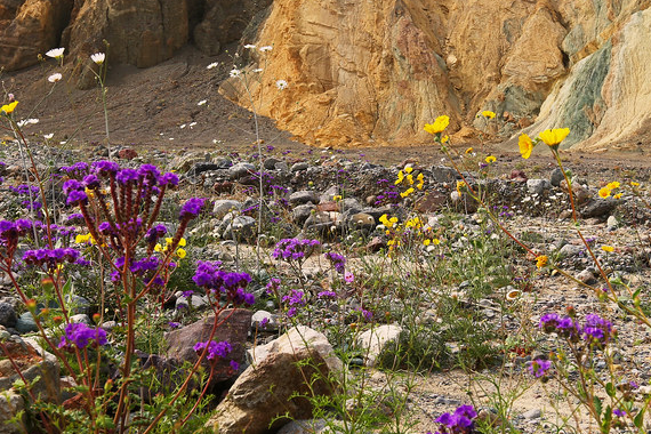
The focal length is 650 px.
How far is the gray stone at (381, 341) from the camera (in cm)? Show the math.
Edge pixels: (400, 326), (365, 363)
Actual size ≈ 30.4 cm
Size in the image = sqrt((400 - 365)^2 + (363 - 326)^2) = 51 px
Depth = focal length * actual size / size in the image = 650 * 30.4 / 51 = 387.5 cm
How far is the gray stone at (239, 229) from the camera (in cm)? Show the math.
Edge pixels: (222, 228), (257, 228)
Actual size ≈ 35.7 cm
Size in the image = 257 - 222 = 35 px
Depth = focal length * actual size / size in the image = 650 * 35.7 / 35 = 663.0 cm
